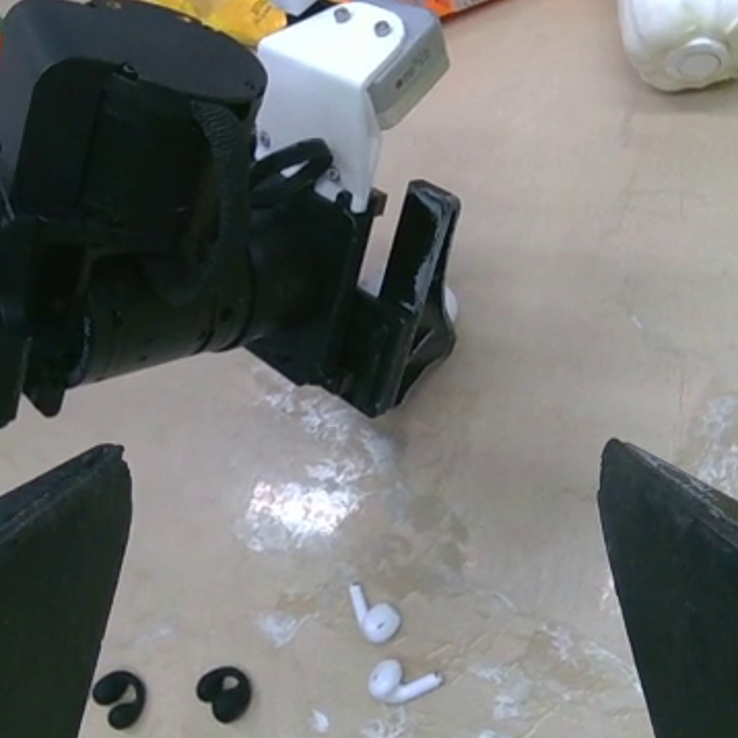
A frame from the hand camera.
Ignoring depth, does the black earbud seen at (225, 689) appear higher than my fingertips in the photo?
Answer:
No.
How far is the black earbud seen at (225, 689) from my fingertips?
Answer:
Roughly 10.8 inches.
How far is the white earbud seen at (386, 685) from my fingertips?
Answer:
Roughly 9.4 inches.
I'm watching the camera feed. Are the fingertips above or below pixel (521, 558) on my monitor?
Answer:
Above.
